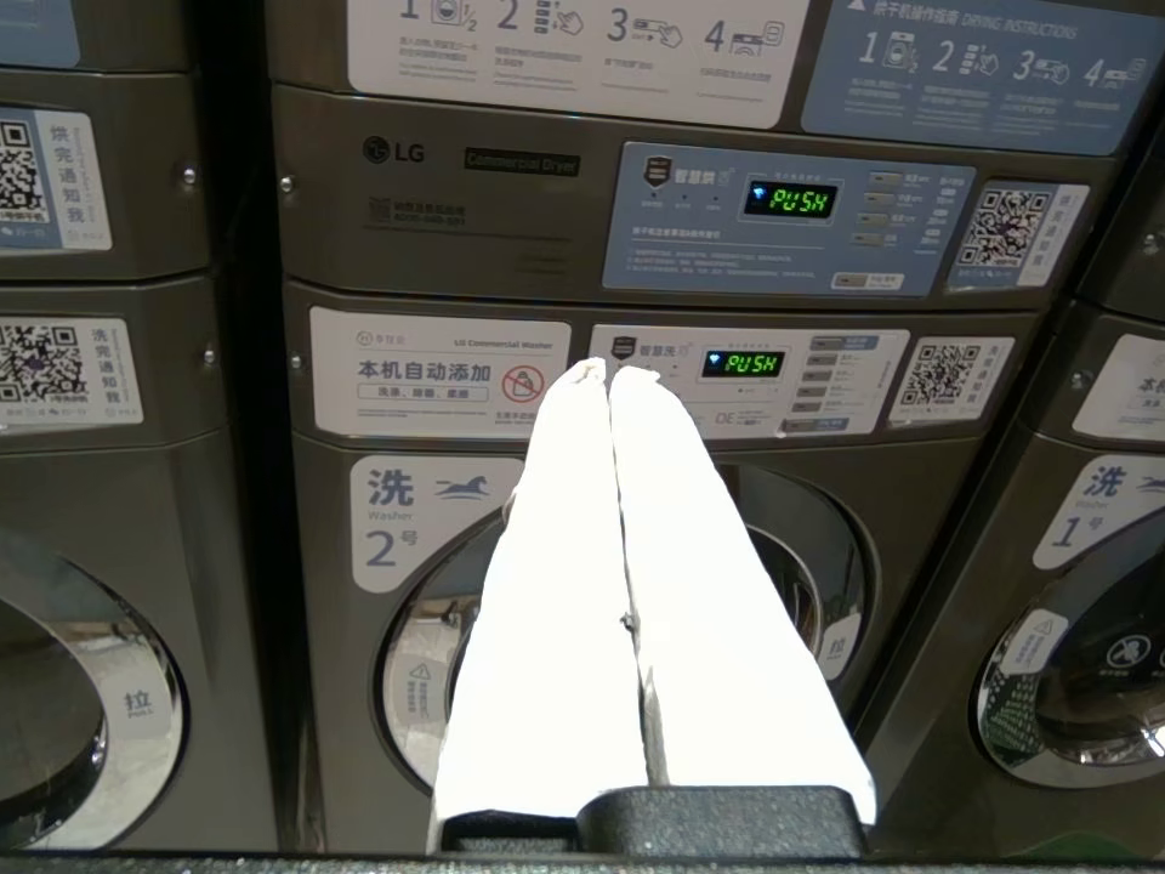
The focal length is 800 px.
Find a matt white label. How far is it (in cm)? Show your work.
Position in the image: (644, 58)
Endpoints: (348, 64), (793, 64)
Apparent span = 793 − 348 = 445 px
True span ≈ 28.5 cm
Distance from the camera = focal length × true span / apparent span = 800 × 28.5 / 445 = 51.2 cm
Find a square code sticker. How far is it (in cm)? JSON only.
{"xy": [56, 362], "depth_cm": 56.0}
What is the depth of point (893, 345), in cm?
66.8
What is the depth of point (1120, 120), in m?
0.598
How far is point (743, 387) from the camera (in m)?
0.658
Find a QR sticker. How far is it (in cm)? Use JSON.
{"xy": [1011, 210], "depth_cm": 61.9}
